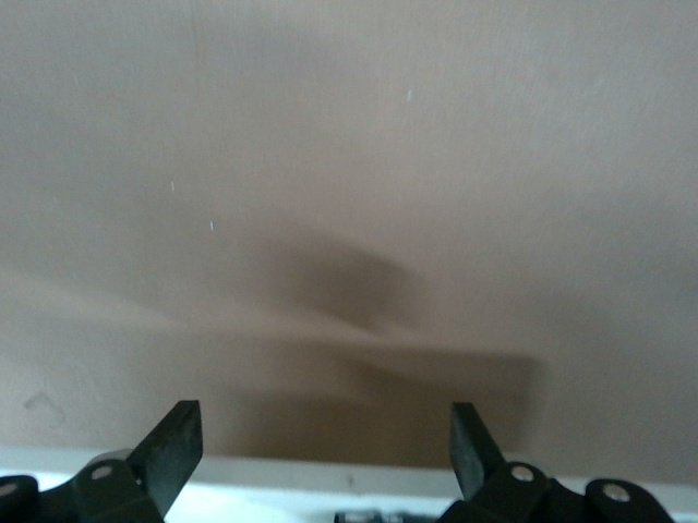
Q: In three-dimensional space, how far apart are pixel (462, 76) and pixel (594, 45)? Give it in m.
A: Approximately 0.050 metres.
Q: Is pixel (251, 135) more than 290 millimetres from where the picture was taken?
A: No
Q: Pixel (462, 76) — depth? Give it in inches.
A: The depth is 6.7 inches.
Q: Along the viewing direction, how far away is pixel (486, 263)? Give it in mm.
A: That's 200 millimetres.
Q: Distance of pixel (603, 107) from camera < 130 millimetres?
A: No
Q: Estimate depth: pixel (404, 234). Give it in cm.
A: Looks like 19.8 centimetres.
